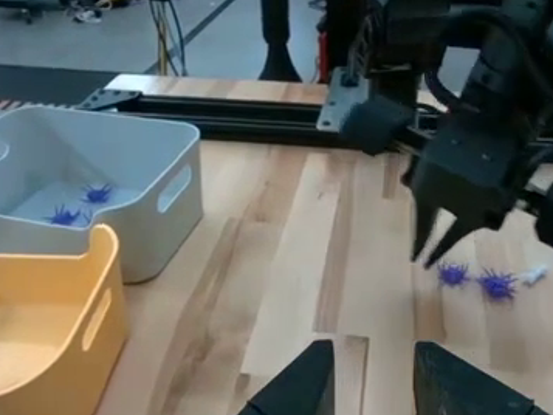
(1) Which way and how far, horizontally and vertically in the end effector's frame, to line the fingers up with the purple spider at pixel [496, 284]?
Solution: It's 12.5 centimeters to the right and 9.1 centimeters down.
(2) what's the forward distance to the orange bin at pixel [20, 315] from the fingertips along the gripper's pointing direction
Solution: Approximately 25.0 centimeters.
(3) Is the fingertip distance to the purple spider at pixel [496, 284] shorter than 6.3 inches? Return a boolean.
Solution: false
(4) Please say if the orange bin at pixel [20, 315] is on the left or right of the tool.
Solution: Going by the photo, left.
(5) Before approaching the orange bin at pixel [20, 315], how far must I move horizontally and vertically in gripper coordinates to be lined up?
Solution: To line the gripper up with the orange bin at pixel [20, 315] in its own frame, it should move 24.7 centimeters to the left and 10.3 centimeters down.
